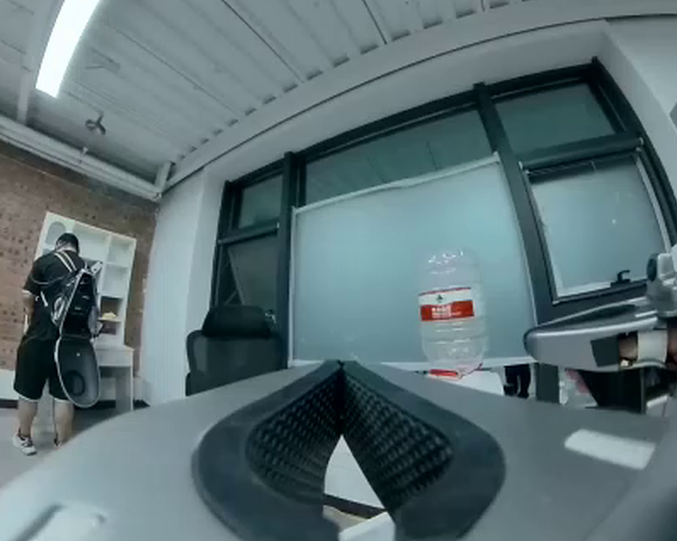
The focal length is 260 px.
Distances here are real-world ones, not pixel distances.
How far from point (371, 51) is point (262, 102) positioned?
974 mm

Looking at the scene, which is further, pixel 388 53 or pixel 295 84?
pixel 295 84

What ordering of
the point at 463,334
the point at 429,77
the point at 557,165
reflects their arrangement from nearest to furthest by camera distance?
the point at 463,334 < the point at 557,165 < the point at 429,77

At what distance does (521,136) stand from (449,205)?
2.208 ft

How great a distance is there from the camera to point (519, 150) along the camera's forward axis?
4.226 feet

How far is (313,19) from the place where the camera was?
1.139 metres

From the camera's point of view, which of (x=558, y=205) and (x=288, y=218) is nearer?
(x=558, y=205)

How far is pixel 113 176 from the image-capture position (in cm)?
201.0

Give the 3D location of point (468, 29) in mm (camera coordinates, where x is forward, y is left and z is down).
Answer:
(1094, -833, -1485)

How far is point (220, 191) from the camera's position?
96.32 inches

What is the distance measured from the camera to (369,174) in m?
1.833

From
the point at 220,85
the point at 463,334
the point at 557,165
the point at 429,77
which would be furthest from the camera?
the point at 220,85

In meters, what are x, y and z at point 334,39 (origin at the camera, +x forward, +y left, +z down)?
(1.298, 0.027, -1.511)

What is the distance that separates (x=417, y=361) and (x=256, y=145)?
2.059m

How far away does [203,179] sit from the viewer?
230.0cm

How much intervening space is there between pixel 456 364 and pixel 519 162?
1173 mm

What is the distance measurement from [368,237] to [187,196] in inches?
78.60

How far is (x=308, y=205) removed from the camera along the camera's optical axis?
1.986m

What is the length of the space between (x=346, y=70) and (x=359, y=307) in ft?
5.445

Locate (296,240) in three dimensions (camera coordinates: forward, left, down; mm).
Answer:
(1988, 328, -232)

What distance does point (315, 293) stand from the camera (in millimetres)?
1826

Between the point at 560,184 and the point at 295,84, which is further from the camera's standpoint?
the point at 295,84

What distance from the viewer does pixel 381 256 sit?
162.5 centimetres
